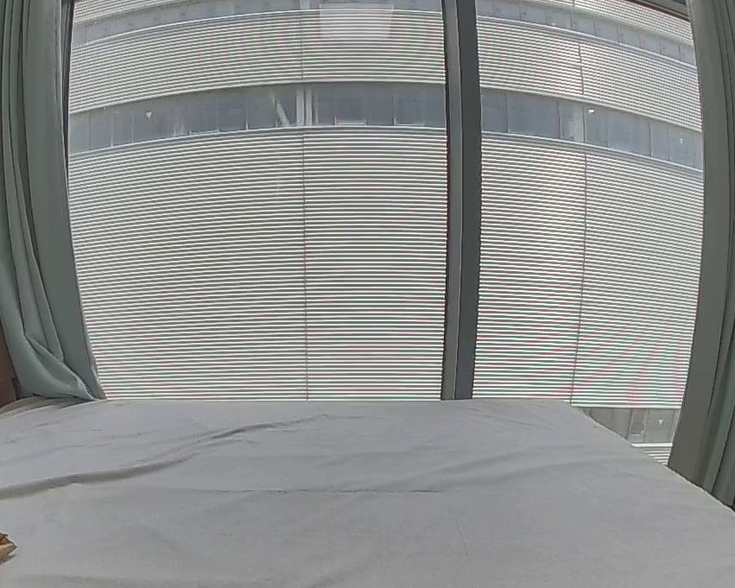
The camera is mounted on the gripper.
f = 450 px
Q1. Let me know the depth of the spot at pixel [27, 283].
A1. 1.26 metres

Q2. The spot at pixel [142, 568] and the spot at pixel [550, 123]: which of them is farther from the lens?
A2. The spot at pixel [550, 123]

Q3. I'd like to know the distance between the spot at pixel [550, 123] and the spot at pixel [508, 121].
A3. 0.16 metres

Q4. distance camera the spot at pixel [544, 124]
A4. 1.55 metres

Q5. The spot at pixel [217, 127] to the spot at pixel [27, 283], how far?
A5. 0.83 metres

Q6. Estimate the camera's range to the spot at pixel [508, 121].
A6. 1.54 metres

